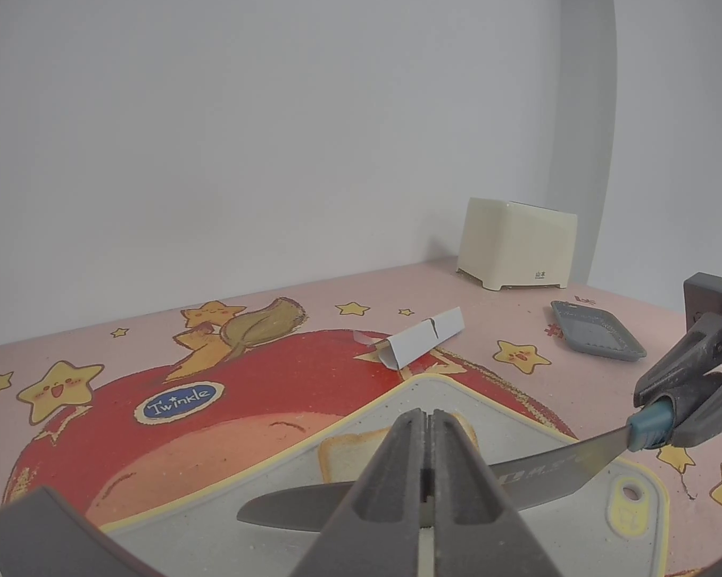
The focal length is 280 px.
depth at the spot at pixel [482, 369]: 9.2 in
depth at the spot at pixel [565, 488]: 3.0 in
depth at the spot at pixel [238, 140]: 12.0 in
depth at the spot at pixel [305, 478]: 5.2 in
